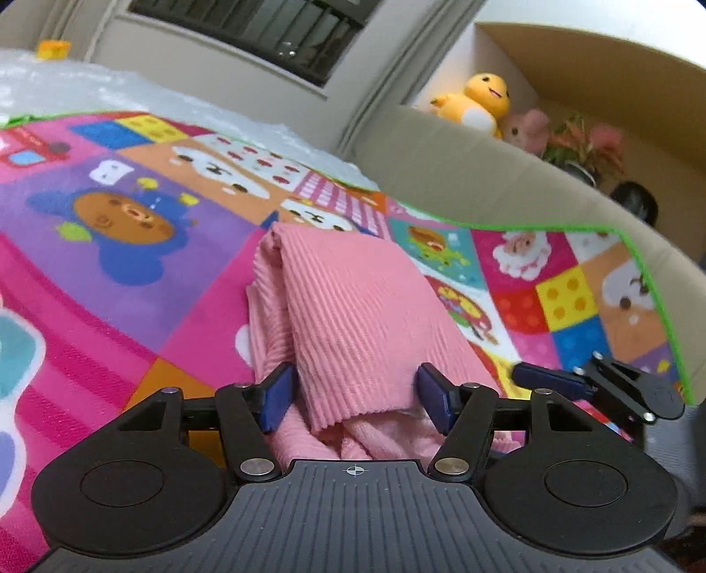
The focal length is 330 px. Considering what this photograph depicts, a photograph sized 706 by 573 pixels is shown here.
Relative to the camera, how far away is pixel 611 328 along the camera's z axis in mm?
409

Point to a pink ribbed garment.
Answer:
(358,309)

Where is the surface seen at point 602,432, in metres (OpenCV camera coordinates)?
(0.064, 0.036, 0.062)

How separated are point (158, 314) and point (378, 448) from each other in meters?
0.118

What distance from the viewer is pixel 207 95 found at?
1.478m

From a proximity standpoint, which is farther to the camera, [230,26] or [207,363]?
[230,26]

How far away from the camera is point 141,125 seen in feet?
1.174

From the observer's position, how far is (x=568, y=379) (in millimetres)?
171

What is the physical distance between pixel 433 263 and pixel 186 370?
0.498 metres

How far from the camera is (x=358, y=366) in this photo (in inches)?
5.18

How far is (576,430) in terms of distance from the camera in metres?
0.075

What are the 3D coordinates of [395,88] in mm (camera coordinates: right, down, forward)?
(223, -1160, 1599)

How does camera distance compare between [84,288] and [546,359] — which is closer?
[84,288]

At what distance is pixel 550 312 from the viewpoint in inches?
19.55

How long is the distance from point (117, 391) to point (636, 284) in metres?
0.620

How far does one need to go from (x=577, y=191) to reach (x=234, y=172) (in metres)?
0.613

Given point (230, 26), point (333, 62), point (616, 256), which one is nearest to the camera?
point (616, 256)

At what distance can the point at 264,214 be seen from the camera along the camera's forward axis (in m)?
0.342

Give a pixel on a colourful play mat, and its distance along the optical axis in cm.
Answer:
(110,265), 14.4 cm
